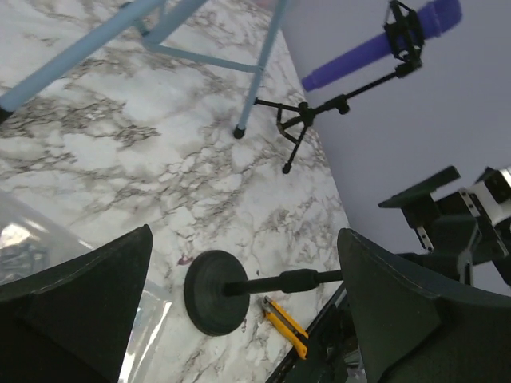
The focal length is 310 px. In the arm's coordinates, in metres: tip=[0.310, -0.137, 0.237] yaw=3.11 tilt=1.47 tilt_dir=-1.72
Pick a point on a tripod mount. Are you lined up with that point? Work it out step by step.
Tripod mount: at (405, 35)
Where the gripper would land if lowered vertically: (59, 300)
Gap right in the image ≈ 0.228 m
Gap up in the image ≈ 0.353 m
Image right, in the arm's axes = (cos(yaw), sin(yaw)) = (cos(3.11), sin(3.11)) = (-1.000, 0.032)
Image up, in the arm's axes = (-sin(yaw), cos(yaw)) = (-0.032, -1.000)
Move = gap right × image right + gap up × image up = 0.228 × (-1.000, 0.032) + 0.353 × (-0.032, -1.000) = (-0.239, -0.346) m
Target = tip + move = (0.310, -0.137) + (-0.239, -0.346) = (0.071, -0.483) m
Distance to move = √((-0.239)² + (-0.346)²) = 0.421 m
Lined up (within 0.02 m)? 0.421 ≥ 0.02, so no
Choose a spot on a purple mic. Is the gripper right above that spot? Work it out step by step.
Purple mic: at (439, 15)
Where the gripper would land if lowered vertically: (59, 300)
Gap right in the image ≈ 0.231 m
Gap up in the image ≈ 0.356 m
Image right, in the arm's axes = (cos(yaw), sin(yaw)) = (cos(3.11), sin(3.11)) = (-1.000, 0.032)
Image up, in the arm's axes = (-sin(yaw), cos(yaw)) = (-0.032, -1.000)
Move = gap right × image right + gap up × image up = 0.231 × (-1.000, 0.032) + 0.356 × (-0.032, -1.000) = (-0.242, -0.349) m
Target = tip + move = (0.310, -0.137) + (-0.242, -0.349) = (0.068, -0.486) m
Distance to move = √((-0.242)² + (-0.349)²) = 0.425 m
Lined up (within 0.02 m)? 0.425 ≥ 0.02, so no
